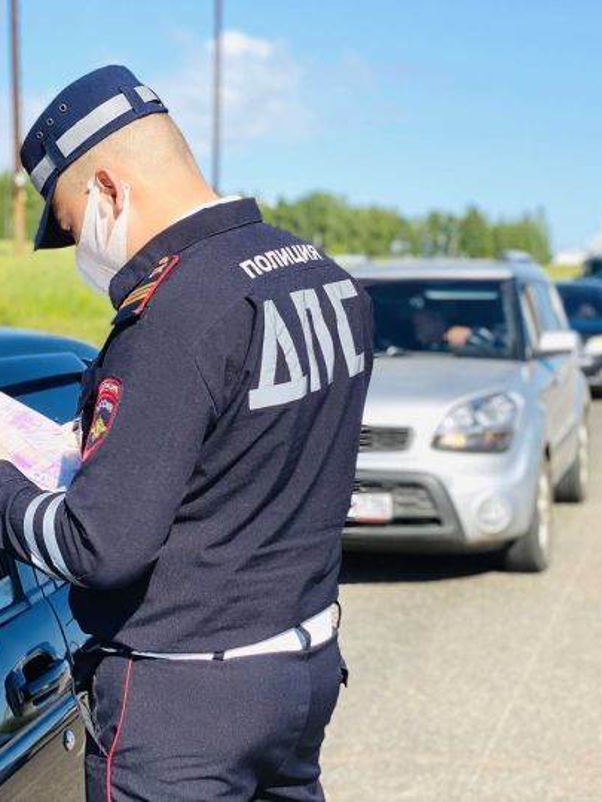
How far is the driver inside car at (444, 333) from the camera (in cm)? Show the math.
Edges: (412, 318), (468, 342)
Actual span ≈ 37.9 cm
Span in pixels = √((468 - 412)² + (342 - 318)²) = 61 px
Focal length ≈ 1290 px
Depth = focal length · actual span / span in pixels = 1290 · 37.9 / 61 = 801.5 cm
